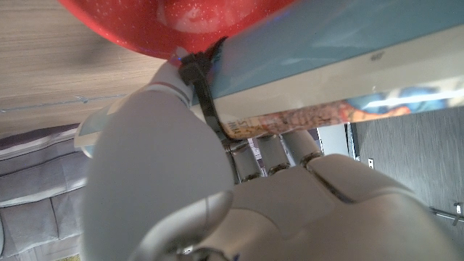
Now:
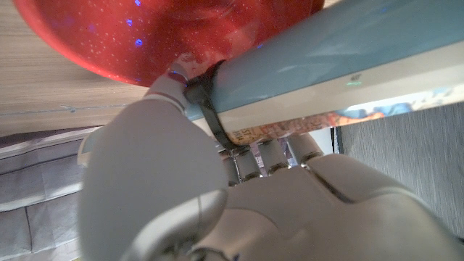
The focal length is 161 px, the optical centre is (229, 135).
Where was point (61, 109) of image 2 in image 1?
[75, 99]
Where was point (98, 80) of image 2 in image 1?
[106, 64]
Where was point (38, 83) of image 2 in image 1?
[51, 69]
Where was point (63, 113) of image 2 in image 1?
[77, 105]
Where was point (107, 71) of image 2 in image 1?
[115, 35]
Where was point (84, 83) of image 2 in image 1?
[94, 67]
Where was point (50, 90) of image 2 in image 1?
[62, 78]
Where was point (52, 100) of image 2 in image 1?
[65, 89]
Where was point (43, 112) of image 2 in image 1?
[58, 103]
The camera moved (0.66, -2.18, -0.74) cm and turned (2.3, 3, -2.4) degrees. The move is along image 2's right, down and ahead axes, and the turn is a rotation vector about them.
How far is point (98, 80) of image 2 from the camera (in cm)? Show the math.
Match in image 1: (106, 64)
Lens distortion: small, but non-square pixels can throw off triangulation
Estimated depth ≈ 26.4 cm
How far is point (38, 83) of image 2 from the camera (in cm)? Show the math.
Match in image 1: (51, 69)
Lens distortion: small, but non-square pixels can throw off triangulation
Estimated depth ≈ 24.2 cm
